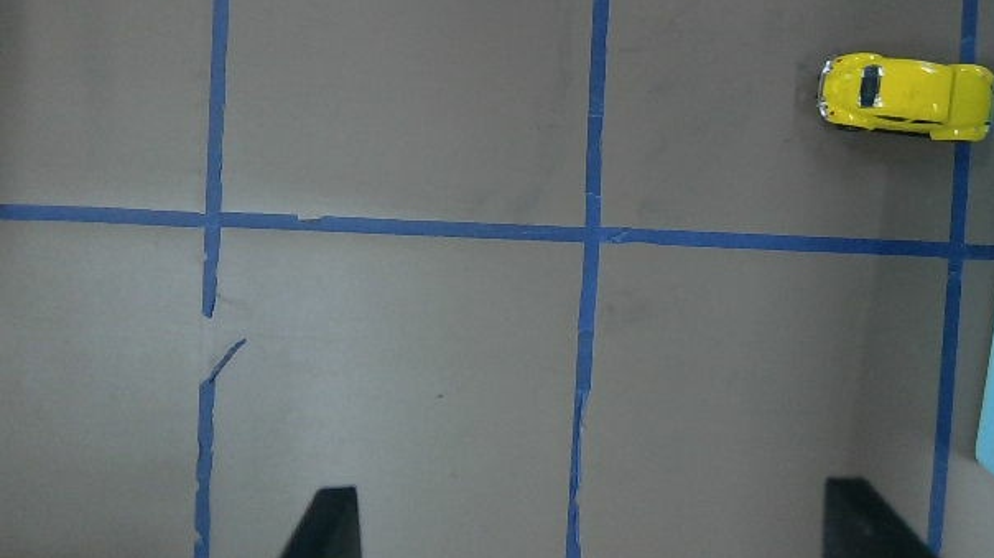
To line up with the yellow beetle car, the gripper must shift right.
In the gripper's forward direction, the gap from the tips to the yellow beetle car measures 31.5 cm.
Judging by the wrist camera, the tool tip reaches alignment with the yellow beetle car by moving up.
